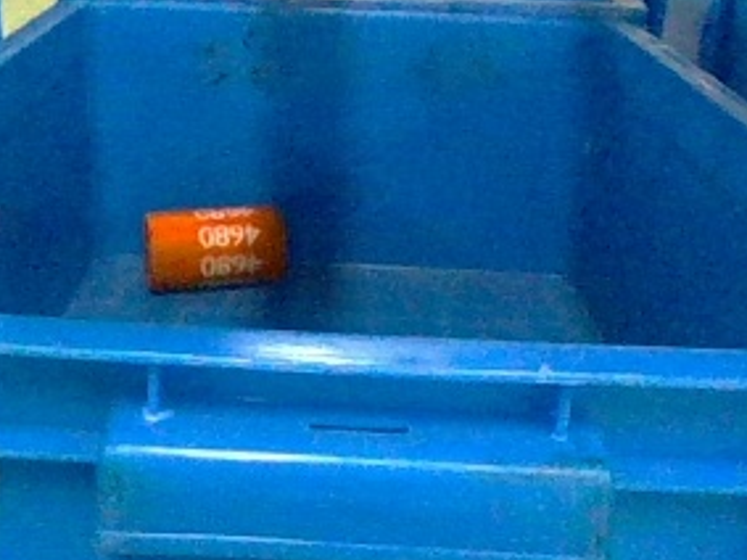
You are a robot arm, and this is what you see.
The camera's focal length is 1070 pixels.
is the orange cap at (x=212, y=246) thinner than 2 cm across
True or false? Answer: false
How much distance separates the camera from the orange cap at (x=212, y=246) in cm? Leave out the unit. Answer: 59.7
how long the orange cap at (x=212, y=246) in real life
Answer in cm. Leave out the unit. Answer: 8.3
